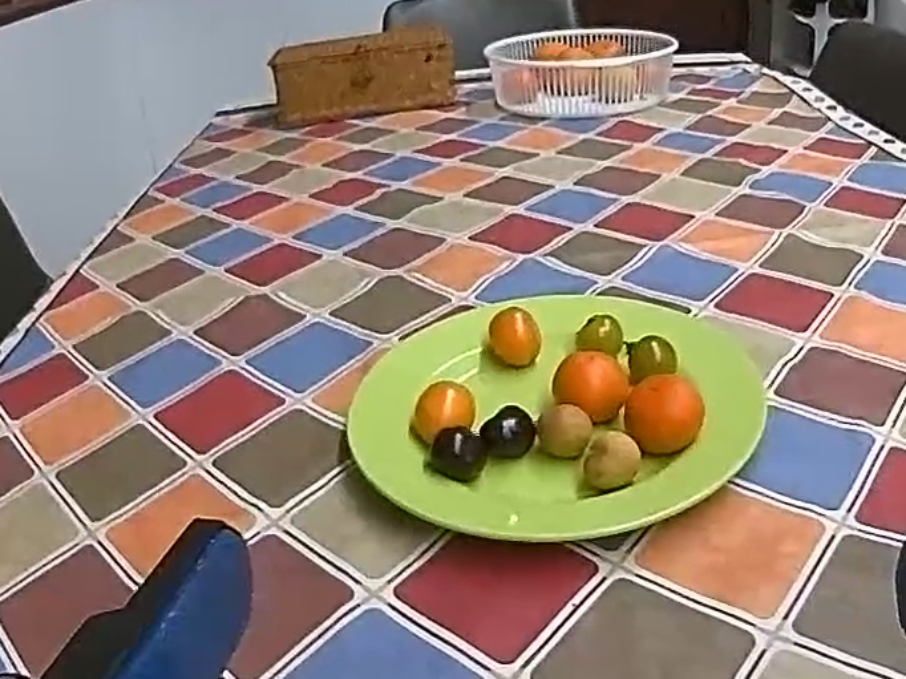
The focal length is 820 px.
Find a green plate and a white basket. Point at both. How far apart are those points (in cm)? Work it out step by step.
Green plate: at (534, 496), depth ≈ 38.3 cm
White basket: at (623, 81), depth ≈ 102.1 cm
Gap in the image plane ≈ 38.1 cm
Depth gap = 102.1 - 38.3 = 63.8 cm
Total distance = √(gap in the image plane² + depth gap²) = √(38.1² + 63.8²) = 74.3 cm
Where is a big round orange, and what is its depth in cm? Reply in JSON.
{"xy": [594, 382], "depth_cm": 42.0}
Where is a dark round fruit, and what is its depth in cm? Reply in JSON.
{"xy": [505, 436], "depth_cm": 39.8}
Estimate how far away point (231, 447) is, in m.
0.432
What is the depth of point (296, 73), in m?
1.047
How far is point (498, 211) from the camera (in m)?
0.733
